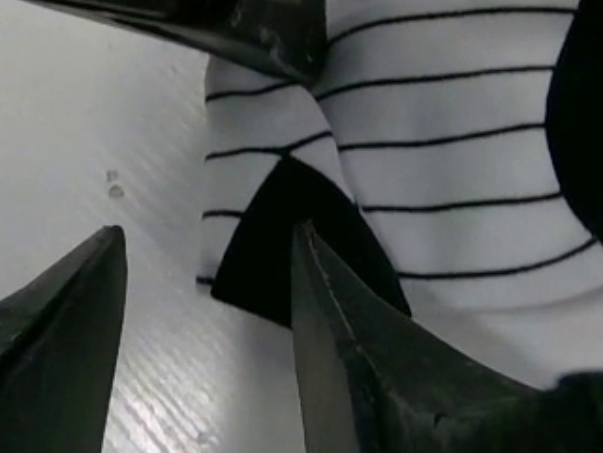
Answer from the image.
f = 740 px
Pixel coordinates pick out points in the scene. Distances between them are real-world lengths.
Q1. Say how far the point at (528, 93) is from the point at (8, 32).
A1. 0.163 meters.

Q2. Estimate how far from the lens the point at (10, 348) is.
A2. 0.085 meters.

Q3. Please determine how far apart the point at (491, 277) and the point at (10, 348) are.
A3. 0.136 meters.

Q4. distance the point at (421, 78) and the point at (327, 262)
A4. 0.100 meters.

Q5. From where this photo was taken, how far away is the point at (528, 93)?
A5. 0.204 meters.

Q6. Which is closer to where the photo was taken from, the point at (327, 262) or the point at (8, 32)?
A6. The point at (327, 262).

Q7. What is the distance between the camera and the point at (491, 277)?
A7. 0.194 meters.

